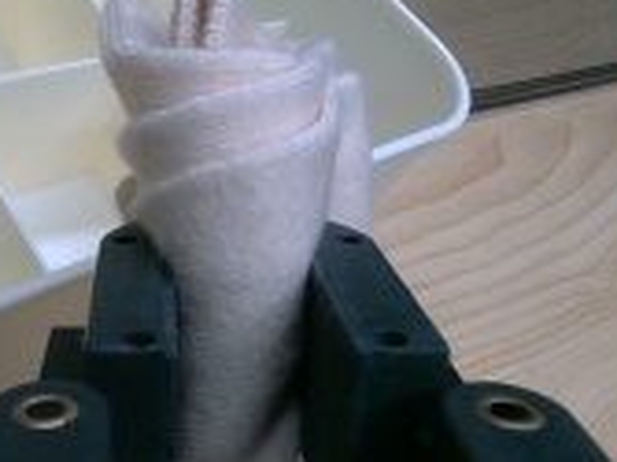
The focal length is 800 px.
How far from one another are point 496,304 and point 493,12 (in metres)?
0.19

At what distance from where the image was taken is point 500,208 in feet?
1.06

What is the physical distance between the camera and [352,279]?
0.09 meters

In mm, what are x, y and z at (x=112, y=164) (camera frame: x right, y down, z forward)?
(-58, -20, 229)

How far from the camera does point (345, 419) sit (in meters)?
0.08

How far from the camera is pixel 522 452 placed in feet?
0.22

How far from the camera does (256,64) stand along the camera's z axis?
0.09 meters

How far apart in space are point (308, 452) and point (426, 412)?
2.0cm

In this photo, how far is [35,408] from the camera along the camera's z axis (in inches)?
2.64

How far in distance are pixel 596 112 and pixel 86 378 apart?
1.210ft

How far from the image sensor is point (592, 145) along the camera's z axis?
382mm

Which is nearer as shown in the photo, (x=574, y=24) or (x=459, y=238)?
(x=459, y=238)

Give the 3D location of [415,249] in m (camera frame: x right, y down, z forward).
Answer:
(0.035, 0.006, 0.285)

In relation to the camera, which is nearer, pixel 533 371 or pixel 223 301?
pixel 223 301

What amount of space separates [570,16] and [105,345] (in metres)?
0.43

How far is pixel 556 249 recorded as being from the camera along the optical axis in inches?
12.71

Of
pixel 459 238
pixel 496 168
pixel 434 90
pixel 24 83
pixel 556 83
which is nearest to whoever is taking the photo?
pixel 24 83

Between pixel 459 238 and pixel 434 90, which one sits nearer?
pixel 434 90

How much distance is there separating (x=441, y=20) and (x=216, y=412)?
32.8 cm

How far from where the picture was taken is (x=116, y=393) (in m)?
0.07

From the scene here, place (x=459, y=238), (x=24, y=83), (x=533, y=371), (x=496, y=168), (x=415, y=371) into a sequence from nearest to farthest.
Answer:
1. (x=415, y=371)
2. (x=24, y=83)
3. (x=533, y=371)
4. (x=459, y=238)
5. (x=496, y=168)

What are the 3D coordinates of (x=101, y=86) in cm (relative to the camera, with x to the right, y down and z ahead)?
(-5.4, -3.8, 20.3)

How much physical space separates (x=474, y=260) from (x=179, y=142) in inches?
8.72
